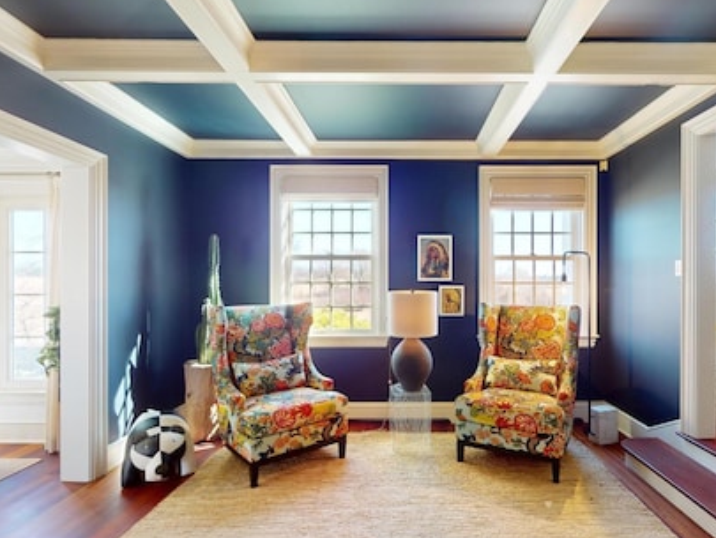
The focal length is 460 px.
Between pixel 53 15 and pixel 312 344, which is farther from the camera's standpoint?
pixel 312 344

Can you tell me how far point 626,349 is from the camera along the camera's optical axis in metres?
3.78

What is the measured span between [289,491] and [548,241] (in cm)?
321

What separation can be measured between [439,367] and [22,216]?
3.81m

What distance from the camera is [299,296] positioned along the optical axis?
462cm

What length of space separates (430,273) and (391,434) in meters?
1.50

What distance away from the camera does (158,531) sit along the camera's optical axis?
2.52 m

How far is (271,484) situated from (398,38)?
9.19 feet

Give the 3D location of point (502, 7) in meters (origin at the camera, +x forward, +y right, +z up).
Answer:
(2.16, 0.70, 1.23)

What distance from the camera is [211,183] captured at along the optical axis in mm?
4642

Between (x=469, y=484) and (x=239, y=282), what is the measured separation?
9.21ft

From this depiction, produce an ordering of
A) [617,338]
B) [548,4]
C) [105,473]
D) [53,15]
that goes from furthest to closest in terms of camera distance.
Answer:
[617,338] > [105,473] > [53,15] > [548,4]

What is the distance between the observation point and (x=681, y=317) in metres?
2.91

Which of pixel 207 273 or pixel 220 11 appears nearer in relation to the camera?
pixel 220 11

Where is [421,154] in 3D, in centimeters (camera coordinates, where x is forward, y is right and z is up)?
(437, 63, 108)

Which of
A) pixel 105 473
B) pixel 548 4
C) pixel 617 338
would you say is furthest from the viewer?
pixel 617 338

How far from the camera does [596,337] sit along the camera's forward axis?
13.6 ft

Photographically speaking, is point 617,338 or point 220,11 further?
point 617,338

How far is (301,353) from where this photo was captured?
3796mm

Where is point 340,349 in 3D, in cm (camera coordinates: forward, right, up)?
(448, -14, -78)

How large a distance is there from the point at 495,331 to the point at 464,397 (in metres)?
0.69

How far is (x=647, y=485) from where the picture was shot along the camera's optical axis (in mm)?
2749

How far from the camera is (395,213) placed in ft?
14.6
